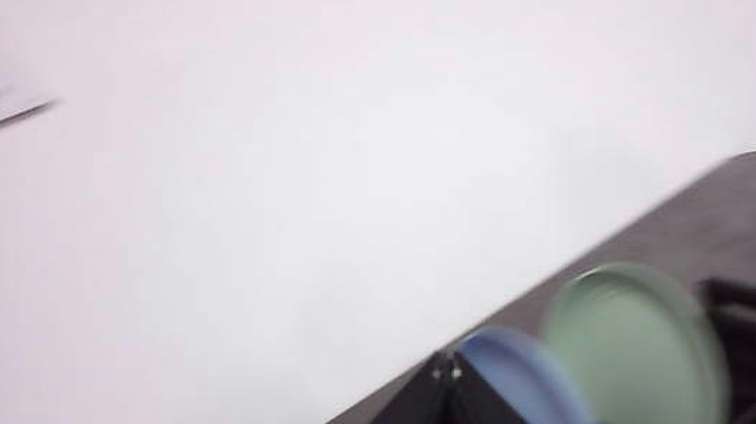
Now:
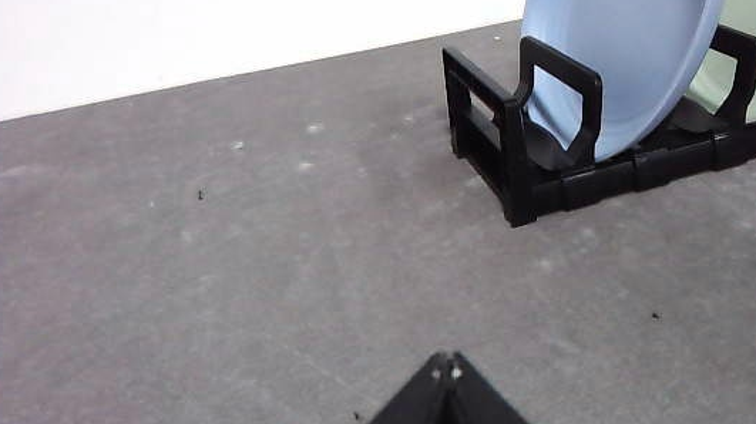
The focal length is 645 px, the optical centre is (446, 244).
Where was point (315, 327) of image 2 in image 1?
out of view
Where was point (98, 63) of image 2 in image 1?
out of view
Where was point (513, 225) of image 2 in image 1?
out of view
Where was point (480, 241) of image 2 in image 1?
out of view
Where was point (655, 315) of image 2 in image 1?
out of view
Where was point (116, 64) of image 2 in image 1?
out of view
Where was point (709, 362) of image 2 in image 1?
out of view
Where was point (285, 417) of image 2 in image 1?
out of view
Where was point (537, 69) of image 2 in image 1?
out of view
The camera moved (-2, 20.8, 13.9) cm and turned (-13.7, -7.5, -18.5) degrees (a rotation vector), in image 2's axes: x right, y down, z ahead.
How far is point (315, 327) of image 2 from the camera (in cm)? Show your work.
Same point in image 1: out of view, so can't triangulate
Estimated depth ≈ 32.6 cm
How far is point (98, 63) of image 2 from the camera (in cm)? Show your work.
Same point in image 1: out of view, so can't triangulate
Estimated depth ≈ 64.8 cm
